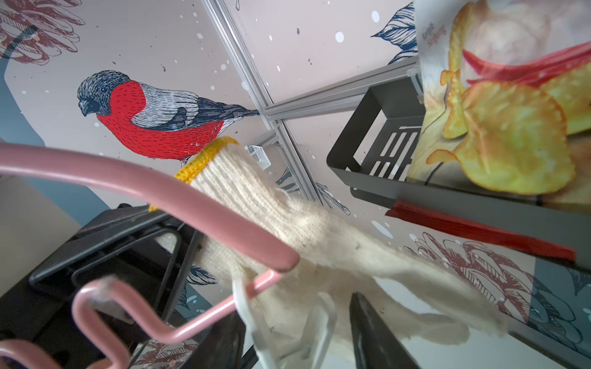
What's the vertical misalignment between the gripper heading and the stained canvas glove, seen in the wrist cam (centimeters)? Leave out the unit. Positive means down.
-1.8
Depth reading at the stained canvas glove (centimeters)? Leave out the unit.
9.4
The gripper tips — how far from the yellow cuff (centimeters)? Leave out the unit.
7.5
lateral offset of the stained canvas glove from the gripper fingers (centimeters)? Leave out the unit. Count right as positive.
2.1
